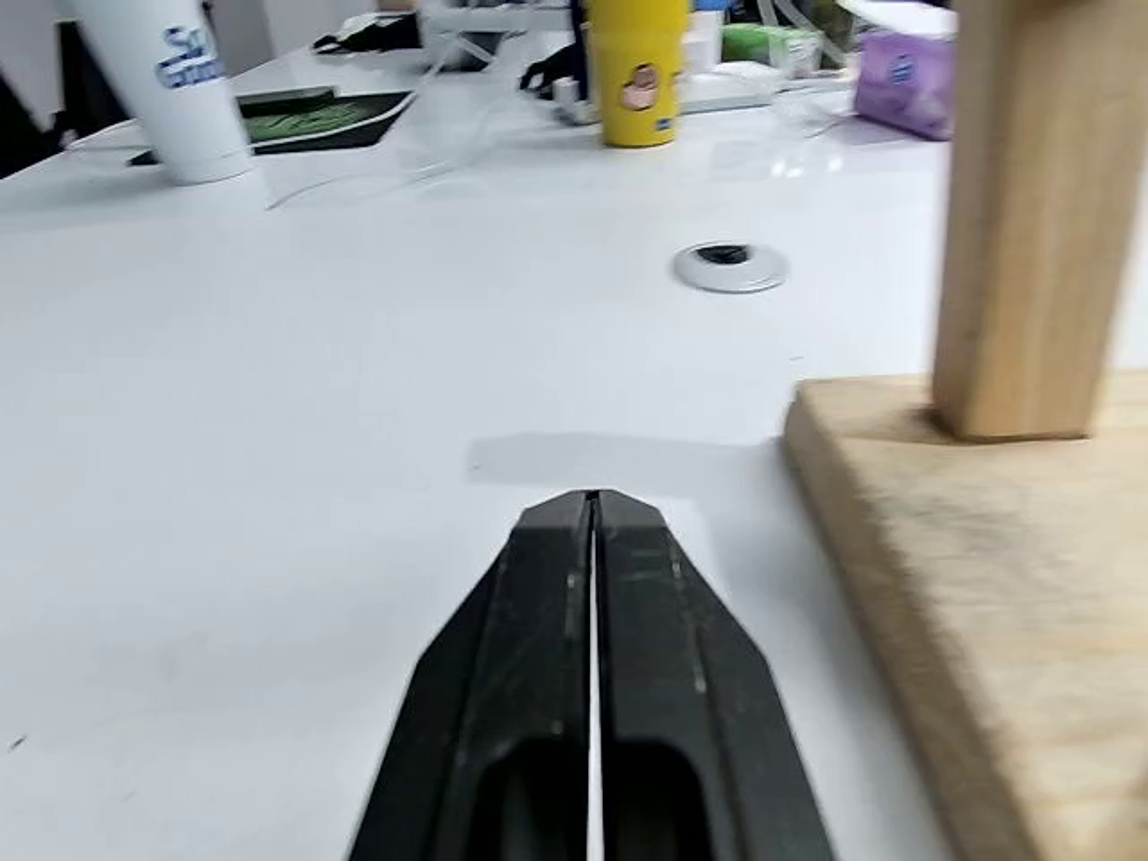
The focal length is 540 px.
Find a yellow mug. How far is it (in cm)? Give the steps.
Position in the image: (635, 34)
Edge pixels: (591, 73), (680, 73)
Apparent size = 680 − 591 = 89 px
Actual size ≈ 7.2 cm
Distance from the camera = focal length × actual size / apparent size = 540 × 7.2 / 89 = 43.7 cm
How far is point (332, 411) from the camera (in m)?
0.197
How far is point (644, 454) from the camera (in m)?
0.174
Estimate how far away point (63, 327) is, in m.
0.257
